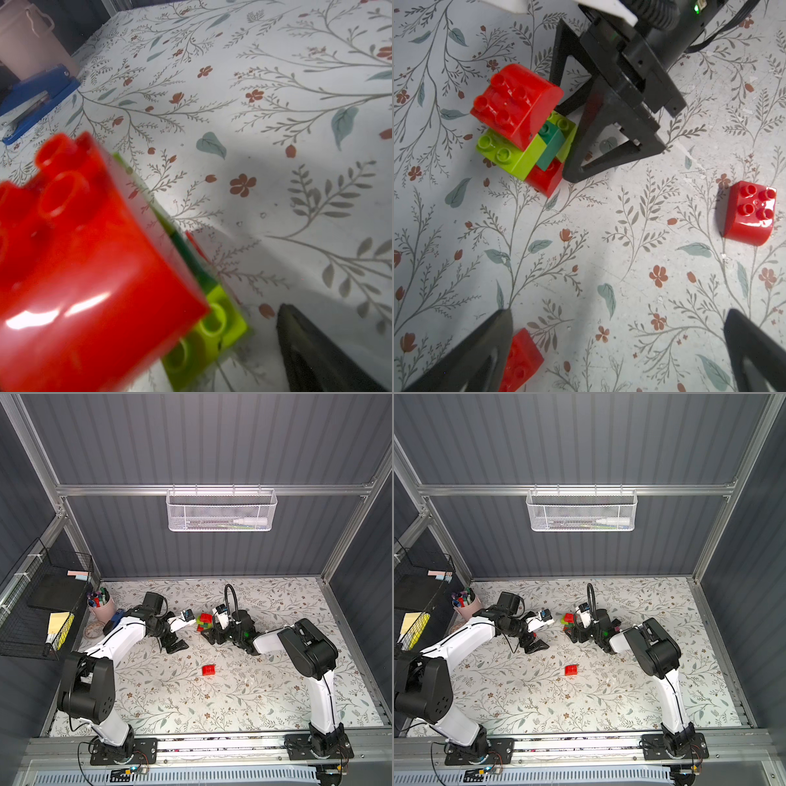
### Give the up/down error between the gripper's forward axis and the dark green brick at (552, 143), measured in the wrist camera view.
0.044m up

### State the lateral offset of the lime green brick at (513, 156) with respect to the gripper tips.
0.067m to the left

### The red rounded brick at (516, 102) — how far ahead of the fingertips along the approach axis?
0.078m

